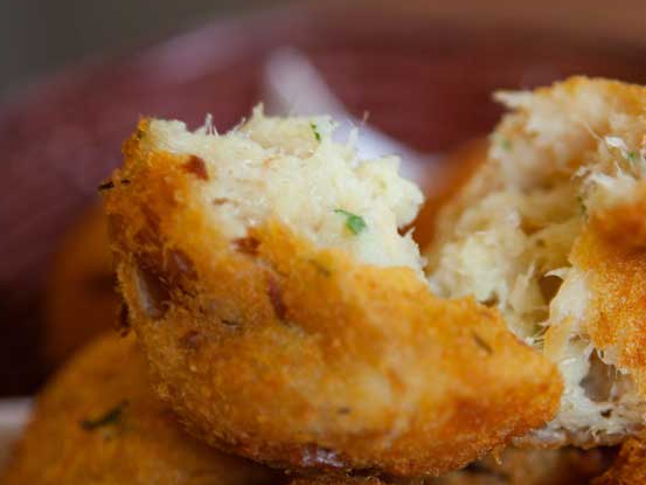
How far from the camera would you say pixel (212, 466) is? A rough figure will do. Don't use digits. one hundred eighty-six millimetres
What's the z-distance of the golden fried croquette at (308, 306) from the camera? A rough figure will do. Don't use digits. one hundred sixty-four millimetres
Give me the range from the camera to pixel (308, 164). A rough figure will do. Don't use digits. one hundred seventy-two millimetres
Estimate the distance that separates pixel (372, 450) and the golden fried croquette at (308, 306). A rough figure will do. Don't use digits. seventeen millimetres
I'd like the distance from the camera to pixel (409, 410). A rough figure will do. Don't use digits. one hundred sixty-four millimetres
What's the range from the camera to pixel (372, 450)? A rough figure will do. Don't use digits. one hundred sixty-seven millimetres
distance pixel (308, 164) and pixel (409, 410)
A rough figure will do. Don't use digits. twenty-nine millimetres
